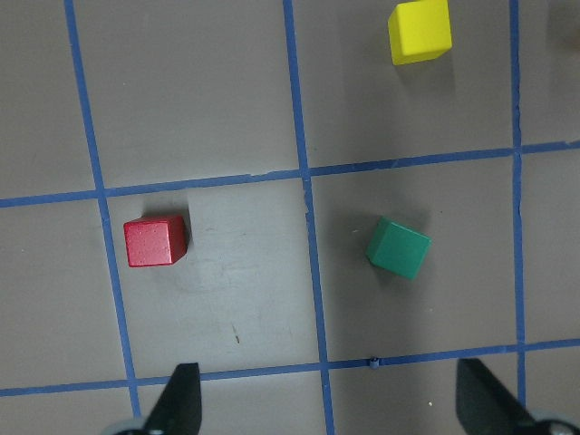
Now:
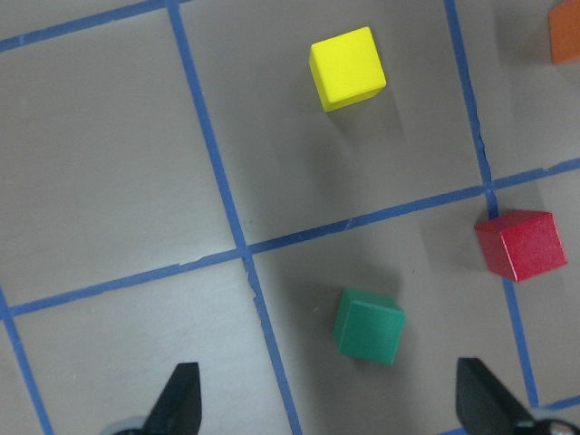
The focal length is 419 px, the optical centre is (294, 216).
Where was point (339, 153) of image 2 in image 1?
[398, 102]
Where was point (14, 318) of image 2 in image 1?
[108, 198]
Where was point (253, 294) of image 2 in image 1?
[306, 210]
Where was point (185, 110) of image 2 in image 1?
[276, 45]
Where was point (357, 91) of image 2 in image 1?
[427, 49]
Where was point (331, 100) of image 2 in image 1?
[404, 52]
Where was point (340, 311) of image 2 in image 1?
[376, 233]
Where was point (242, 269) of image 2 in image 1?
[300, 187]
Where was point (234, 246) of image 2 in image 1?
[297, 167]
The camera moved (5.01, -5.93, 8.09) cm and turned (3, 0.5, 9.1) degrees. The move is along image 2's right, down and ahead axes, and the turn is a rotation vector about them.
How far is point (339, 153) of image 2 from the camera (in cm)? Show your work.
In image 1: (398, 102)
Lens distortion: small
With the camera's turn undone = (398, 102) rotated by (-3, -0.5, -9.1) degrees = (375, 111)
Disparity in y = 111 - 153 = -42 px
Pixels from centre = 111 - 216 = -105 px
Depth = (focal length * move down - pixels from centre * move ahead) / disparity = (419 * (-5.93) - (-105) * 8.09) / (-42) = (-2484.67 - (-849.45)) / (-42) = -1635.22 / (-42) = 38.9 cm
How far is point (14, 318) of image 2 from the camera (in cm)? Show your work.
In image 1: (108, 198)
Lens distortion: small
With the camera's turn undone = (108, 198) rotated by (-3, -0.5, -9.1) degrees = (105, 250)
Disparity in x = 105 - 14 = 91 px
Pixels from centre = 105 - 294 = -189 px
Depth = (focal length * move right - pixels from centre * move ahead) / disparity = (419 * 5.01 - (-189) * 8.09) / 91 = (2099.19 - (-1529.01)) / 91 = 3628.2 / 91 = 39.9 cm
